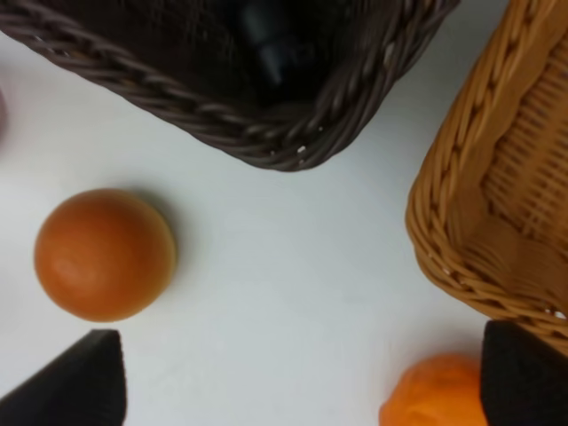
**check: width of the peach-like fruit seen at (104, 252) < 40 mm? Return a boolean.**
False

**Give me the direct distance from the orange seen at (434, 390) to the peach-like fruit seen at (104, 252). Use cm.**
It's about 15.8 cm.

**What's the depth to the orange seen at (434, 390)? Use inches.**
Its depth is about 9.1 in.

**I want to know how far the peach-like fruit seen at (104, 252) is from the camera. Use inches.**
Somewhere near 9.8 in.

